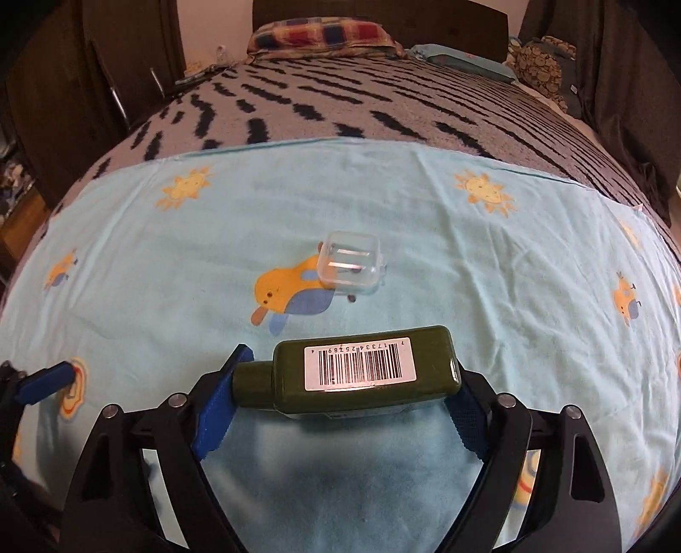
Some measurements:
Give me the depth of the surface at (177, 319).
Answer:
13.6 cm, roughly.
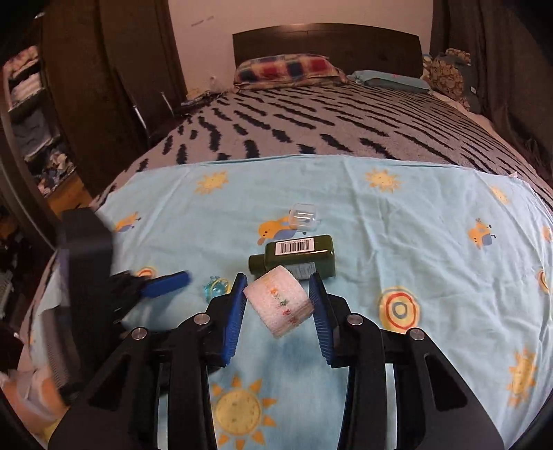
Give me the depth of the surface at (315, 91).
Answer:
92.7 cm, roughly.
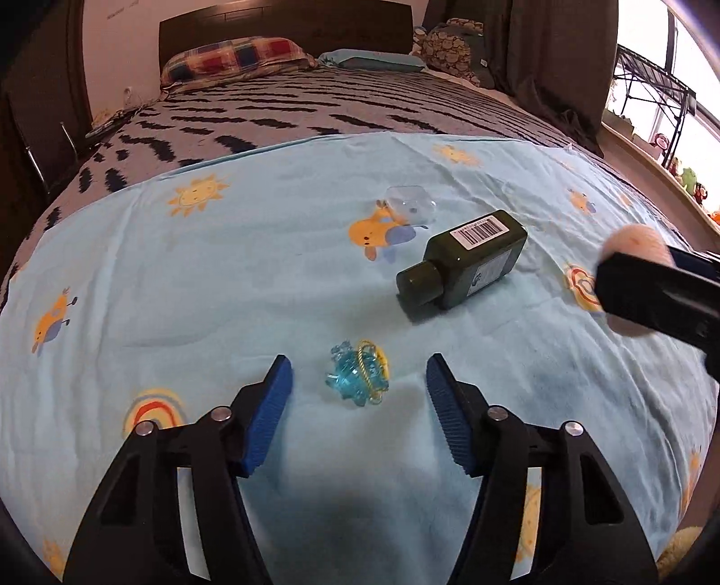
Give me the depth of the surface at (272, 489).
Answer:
8.4 cm, roughly.
